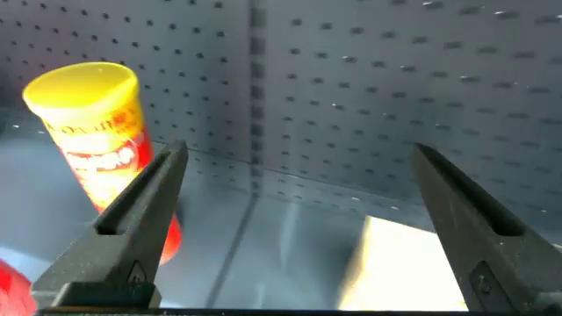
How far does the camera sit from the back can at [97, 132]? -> roughly 0.19 m
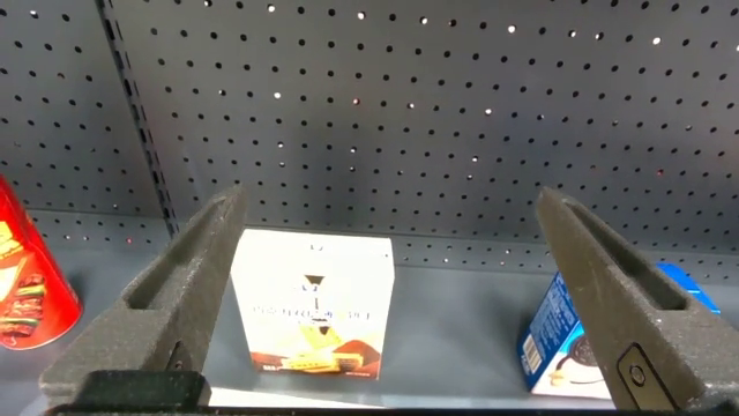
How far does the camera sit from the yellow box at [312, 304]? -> roughly 0.29 m
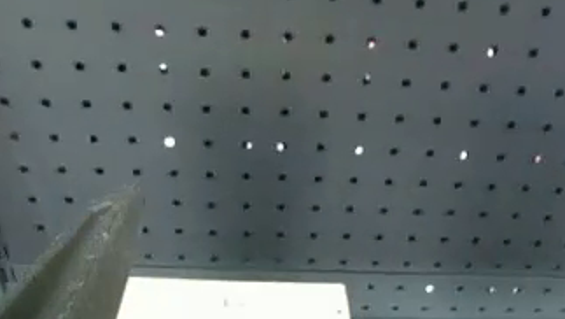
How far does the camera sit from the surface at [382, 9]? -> roughly 0.34 m
